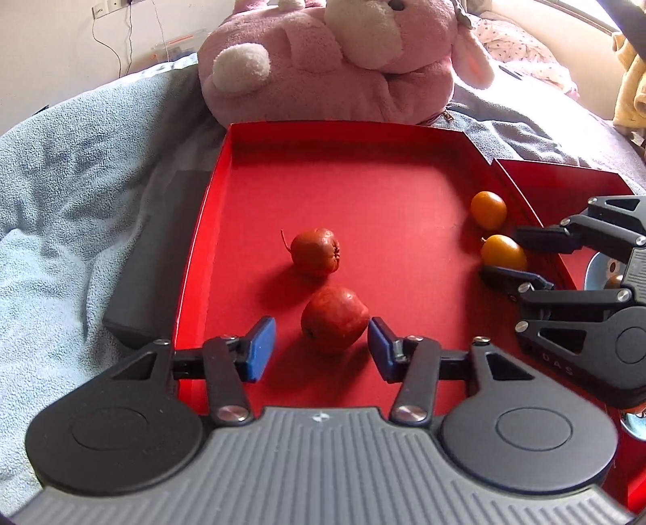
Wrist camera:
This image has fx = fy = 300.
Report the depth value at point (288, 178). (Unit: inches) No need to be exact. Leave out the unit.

10

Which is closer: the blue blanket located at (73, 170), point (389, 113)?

blue blanket located at (73, 170)

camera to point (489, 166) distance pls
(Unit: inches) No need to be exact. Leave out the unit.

9

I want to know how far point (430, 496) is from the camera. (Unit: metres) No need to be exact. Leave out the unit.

0.04

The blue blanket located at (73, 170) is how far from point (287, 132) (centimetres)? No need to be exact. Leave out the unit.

24

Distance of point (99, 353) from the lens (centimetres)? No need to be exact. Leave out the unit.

17

